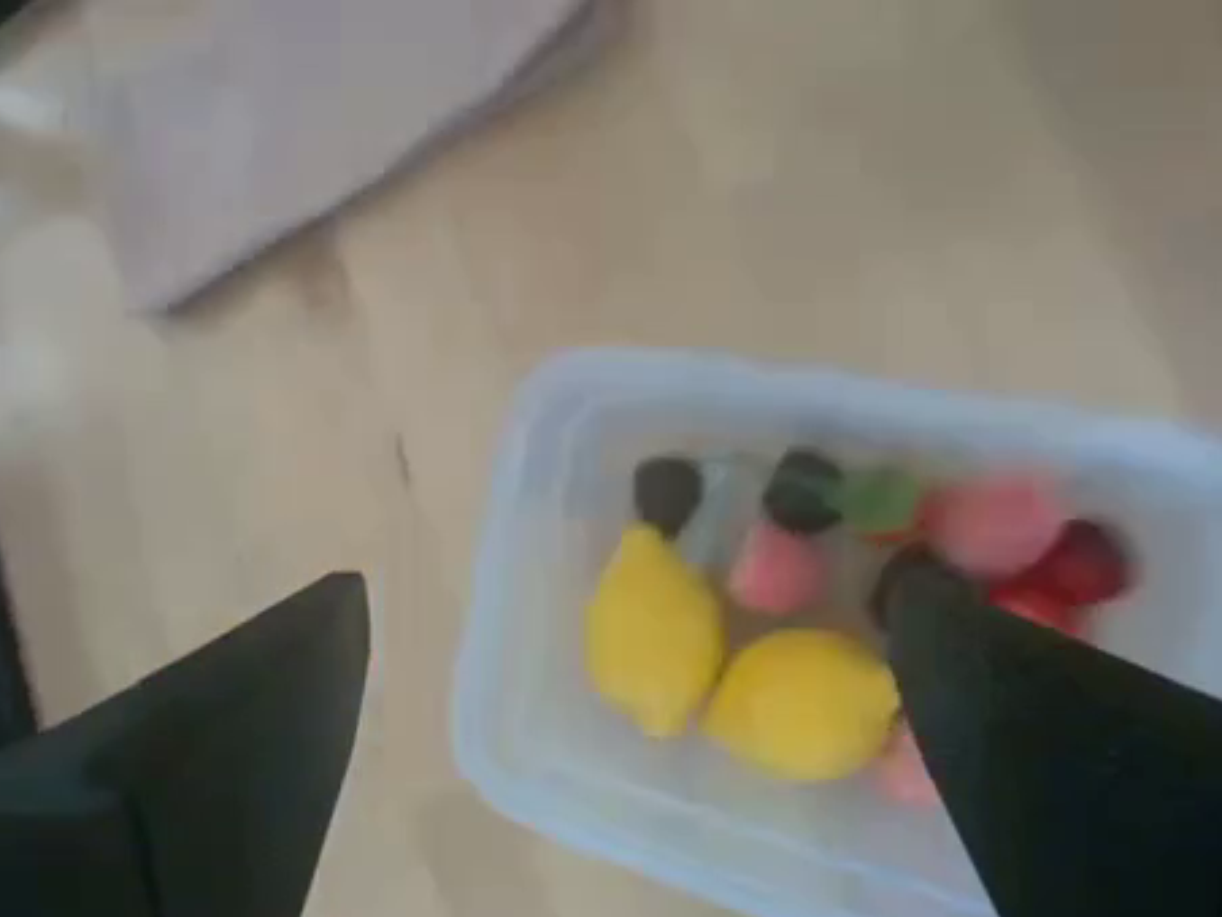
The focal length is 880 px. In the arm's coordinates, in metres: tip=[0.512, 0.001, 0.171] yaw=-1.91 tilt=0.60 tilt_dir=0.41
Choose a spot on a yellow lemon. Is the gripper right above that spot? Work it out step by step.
Yellow lemon: at (807, 701)
Going straight down, the gripper lands at: (827, 585)
Gap right in the picture ≈ -0.001 m
Gap up in the picture ≈ -0.029 m
Picture right, in the arm's axes = (cos(yaw), sin(yaw)) = (cos(-1.91), sin(-1.91)) = (-0.333, -0.943)
Picture up, in the arm's axes = (-sin(yaw), cos(yaw)) = (0.943, -0.333)
Move = gap right · picture right + gap up · picture up = -0.001 · (-0.333, -0.943) + (-0.029) · (0.943, -0.333) = (-0.027, 0.011) m
New position = tip + move = (0.512, 0.001) + (-0.027, 0.011) = (0.485, 0.012) m
Length of the move = √((-0.027)² + 0.011²) = 0.029 m
Lined up (within 0.02 m)? 0.029 ≥ 0.02, so no
